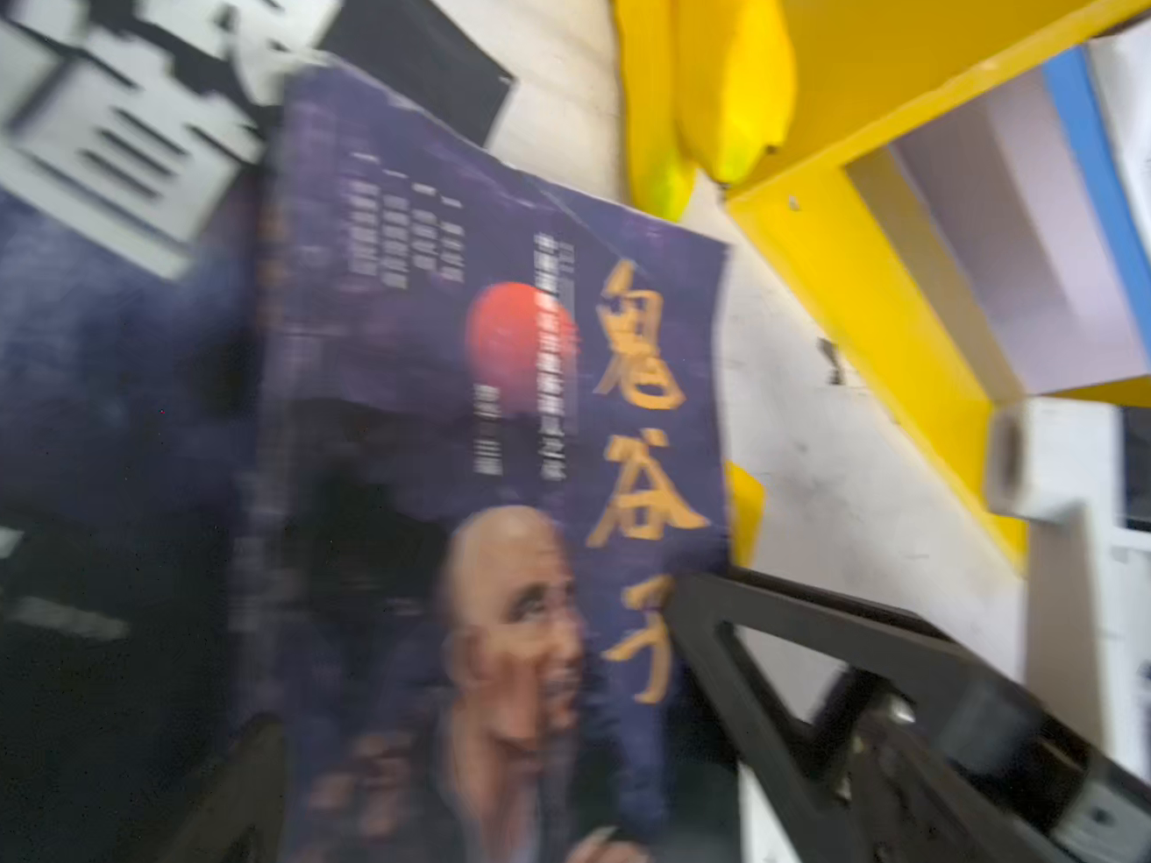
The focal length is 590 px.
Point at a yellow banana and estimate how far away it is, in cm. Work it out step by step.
Location: (735, 57)
Opposite edges: (677, 41), (786, 24)
Span in the image = √((786 - 677)² + (41 - 24)²) = 110 px
True span ≈ 3.9 cm
Distance = focal length · true span / span in the image = 590 · 3.9 / 110 = 20.9 cm
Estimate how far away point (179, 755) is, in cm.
11.1
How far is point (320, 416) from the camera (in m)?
0.121
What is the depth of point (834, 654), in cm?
15.6
